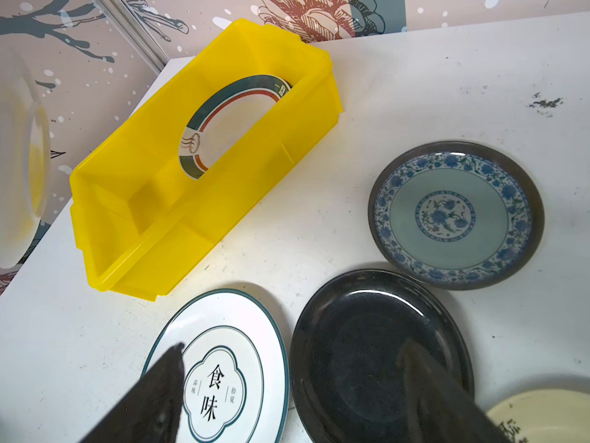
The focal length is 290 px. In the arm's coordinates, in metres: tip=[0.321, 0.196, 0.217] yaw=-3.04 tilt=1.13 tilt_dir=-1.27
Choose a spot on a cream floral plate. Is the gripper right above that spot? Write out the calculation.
Cream floral plate: at (561, 423)
Going straight down, the gripper lands at: (388, 397)
Gap right in the picture ≈ 0.113 m
Gap up in the picture ≈ -0.016 m
Picture right, in the arm's axes = (cos(yaw), sin(yaw)) = (cos(-3.04), sin(-3.04)) = (-0.995, -0.101)
Picture up, in the arm's axes = (-sin(yaw), cos(yaw)) = (0.101, -0.995)
Move = gap right × picture right + gap up × picture up = 0.113 × (-0.995, -0.101) + (-0.016) × (0.101, -0.995) = (-0.114, 0.005) m
Target = tip + move = (0.321, 0.196) + (-0.114, 0.005) = (0.207, 0.201) m
Distance to move = √((-0.114)² + 0.005²) = 0.114 m
Lined up (within 0.02 m)? 0.114 ≥ 0.02, so no
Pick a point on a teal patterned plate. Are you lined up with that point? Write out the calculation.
Teal patterned plate: at (454, 200)
Going straight down, the gripper lands at: (388, 397)
Gap right in the picture ≈ 0.095 m
Gap up in the picture ≈ 0.158 m
Picture right, in the arm's axes = (cos(yaw), sin(yaw)) = (cos(-3.04), sin(-3.04)) = (-0.995, -0.101)
Picture up, in the arm's axes = (-sin(yaw), cos(yaw)) = (0.101, -0.995)
Move = gap right × picture right + gap up × picture up = 0.095 × (-0.995, -0.101) + 0.158 × (0.101, -0.995) = (-0.079, -0.167) m
Target = tip + move = (0.321, 0.196) + (-0.079, -0.167) = (0.242, 0.029) m
Distance to move = √((-0.079)² + (-0.167)²) = 0.185 m
Lined up (within 0.02 m)? 0.185 ≥ 0.02, so no
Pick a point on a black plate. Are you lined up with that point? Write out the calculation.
Black plate: at (373, 309)
Going straight down, the gripper lands at: (388, 397)
Gap right in the picture ≈ -0.002 m
Gap up in the picture ≈ 0.066 m
Picture right, in the arm's axes = (cos(yaw), sin(yaw)) = (cos(-3.04), sin(-3.04)) = (-0.995, -0.101)
Picture up, in the arm's axes = (-sin(yaw), cos(yaw)) = (0.101, -0.995)
Move = gap right × picture right + gap up × picture up = -0.002 × (-0.995, -0.101) + 0.066 × (0.101, -0.995) = (0.009, -0.065) m
Target = tip + move = (0.321, 0.196) + (0.009, -0.065) = (0.330, 0.131) m
Distance to move = √(0.009² + (-0.065)²) = 0.066 m
Lined up (within 0.02 m)? 0.066 ≥ 0.02, so no
